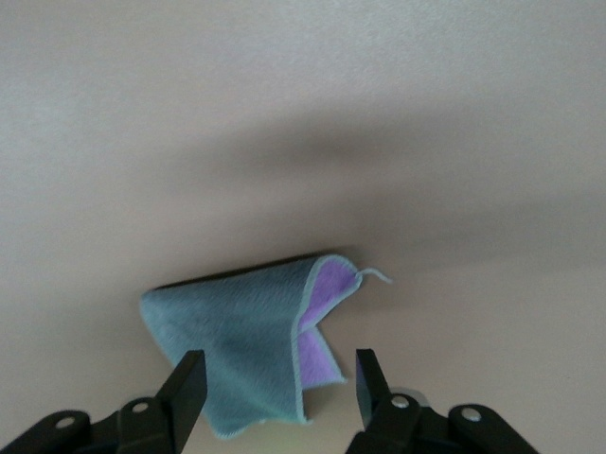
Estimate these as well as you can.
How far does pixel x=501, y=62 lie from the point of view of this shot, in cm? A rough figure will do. About 19 centimeters.
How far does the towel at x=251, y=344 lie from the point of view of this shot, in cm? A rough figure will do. About 27 centimeters.
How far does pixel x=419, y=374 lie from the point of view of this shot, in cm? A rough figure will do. About 29 centimeters.
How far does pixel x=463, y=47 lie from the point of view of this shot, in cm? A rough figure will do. About 19 centimeters.
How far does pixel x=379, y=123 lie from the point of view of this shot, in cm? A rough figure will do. About 21 centimeters.
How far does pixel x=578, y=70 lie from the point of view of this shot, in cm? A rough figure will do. About 19 centimeters.
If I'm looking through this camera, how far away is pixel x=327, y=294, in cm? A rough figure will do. About 26 centimeters.
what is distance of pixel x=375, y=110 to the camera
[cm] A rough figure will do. About 21 centimeters.
